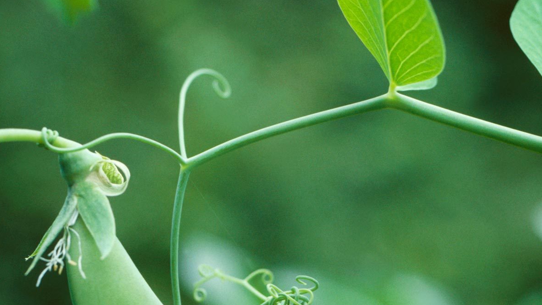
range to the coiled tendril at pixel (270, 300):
0.20 m
